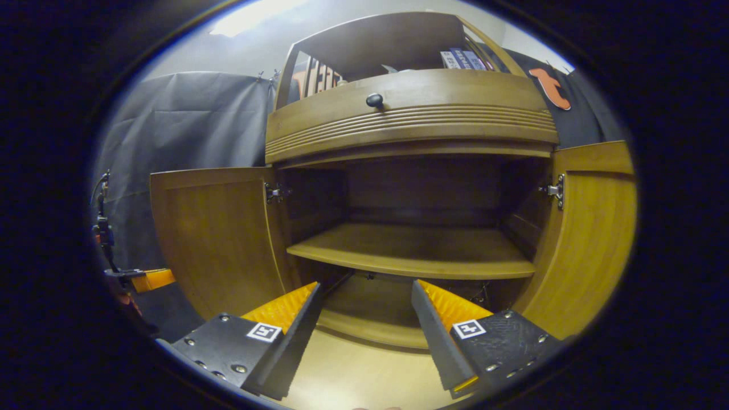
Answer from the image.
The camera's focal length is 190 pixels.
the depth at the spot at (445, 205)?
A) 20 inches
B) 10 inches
A
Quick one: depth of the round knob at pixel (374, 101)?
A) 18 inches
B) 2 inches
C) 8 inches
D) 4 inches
C
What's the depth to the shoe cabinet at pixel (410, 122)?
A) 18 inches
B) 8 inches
B
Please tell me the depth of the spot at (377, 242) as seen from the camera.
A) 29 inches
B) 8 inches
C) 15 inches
C
